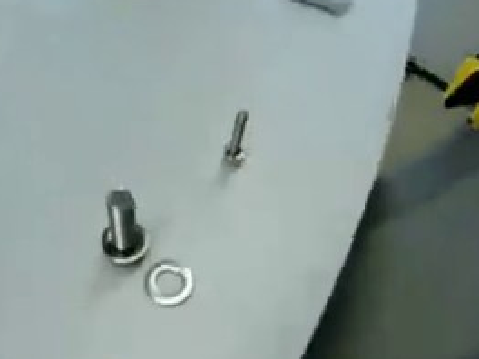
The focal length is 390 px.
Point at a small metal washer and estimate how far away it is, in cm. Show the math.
Pixel: (167, 267)
Endpoints: (146, 283), (193, 283)
Apparent span = 193 - 146 = 47 px
True span ~ 3.6 cm
Distance from the camera = focal length * true span / apparent span = 390 * 3.6 / 47 = 29.9 cm
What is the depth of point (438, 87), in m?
1.828
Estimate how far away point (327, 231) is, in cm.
32.7
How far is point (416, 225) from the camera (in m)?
0.315
